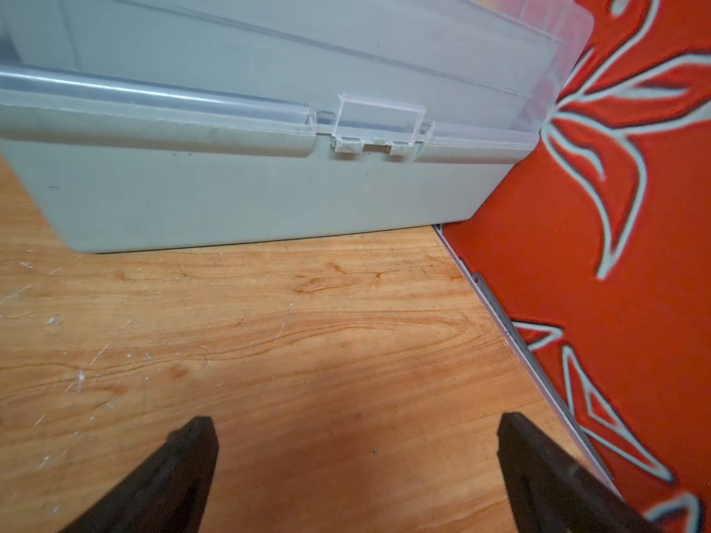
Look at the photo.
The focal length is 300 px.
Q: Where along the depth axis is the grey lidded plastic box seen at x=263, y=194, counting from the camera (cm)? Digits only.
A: 22.5
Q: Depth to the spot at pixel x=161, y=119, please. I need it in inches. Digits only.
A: 6.2
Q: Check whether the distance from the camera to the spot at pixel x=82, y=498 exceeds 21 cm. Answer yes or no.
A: No.
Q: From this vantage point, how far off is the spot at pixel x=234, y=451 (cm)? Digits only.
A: 16.6
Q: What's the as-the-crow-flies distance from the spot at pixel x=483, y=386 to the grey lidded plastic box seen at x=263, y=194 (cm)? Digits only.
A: 22.3
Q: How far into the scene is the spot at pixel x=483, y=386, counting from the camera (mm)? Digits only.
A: 241
